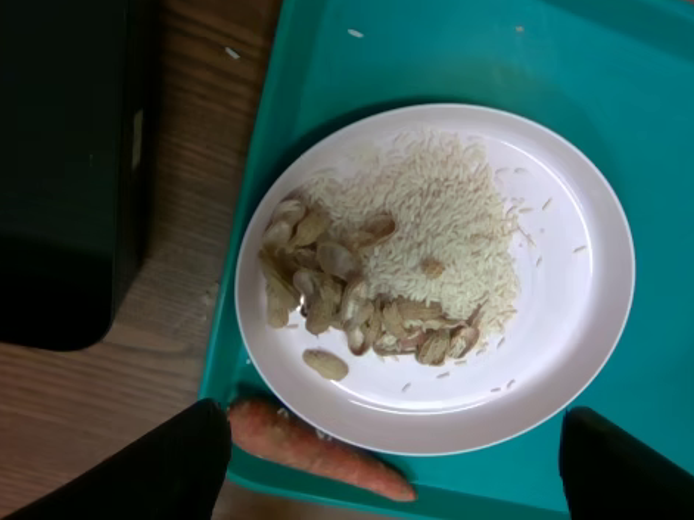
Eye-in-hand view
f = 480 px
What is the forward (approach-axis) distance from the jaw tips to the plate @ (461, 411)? 5.3 inches
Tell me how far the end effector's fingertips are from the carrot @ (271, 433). 7.3 inches
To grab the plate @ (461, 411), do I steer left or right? right
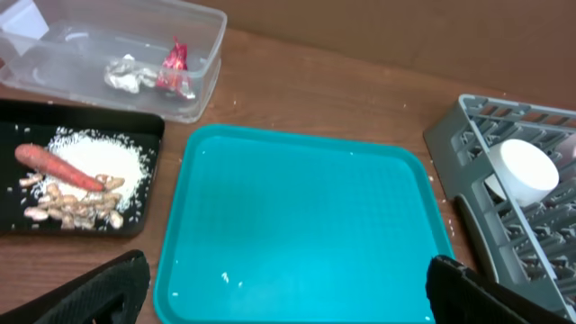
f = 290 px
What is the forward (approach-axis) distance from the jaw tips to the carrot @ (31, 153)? 10.5 inches
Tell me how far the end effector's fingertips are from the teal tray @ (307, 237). 13.0 inches
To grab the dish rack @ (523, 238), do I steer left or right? right
